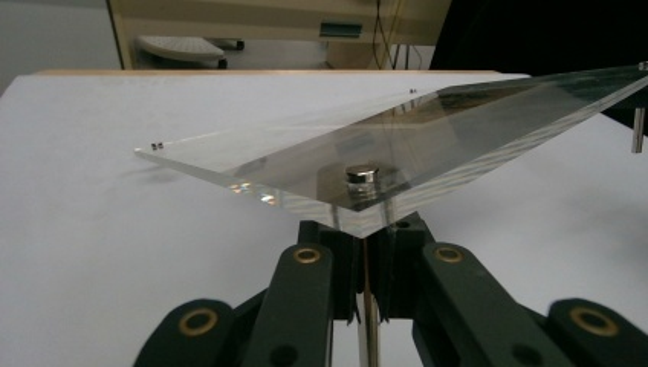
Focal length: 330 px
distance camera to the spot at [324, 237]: 0.081 m
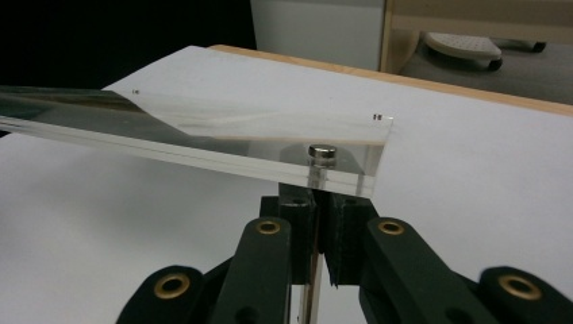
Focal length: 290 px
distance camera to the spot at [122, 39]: 0.825 m
